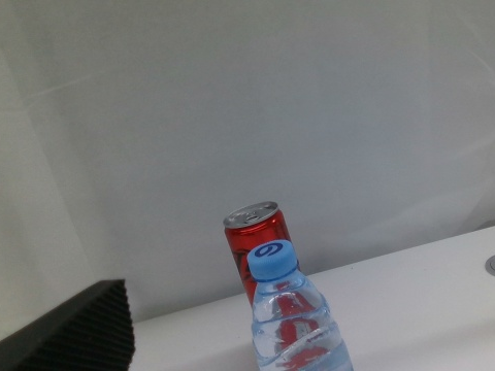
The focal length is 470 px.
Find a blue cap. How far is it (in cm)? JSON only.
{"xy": [272, 258], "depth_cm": 29.5}
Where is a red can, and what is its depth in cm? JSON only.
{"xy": [254, 223], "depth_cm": 41.8}
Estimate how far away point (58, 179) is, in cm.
57.3
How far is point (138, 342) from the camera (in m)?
0.577
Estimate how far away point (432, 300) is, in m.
0.495
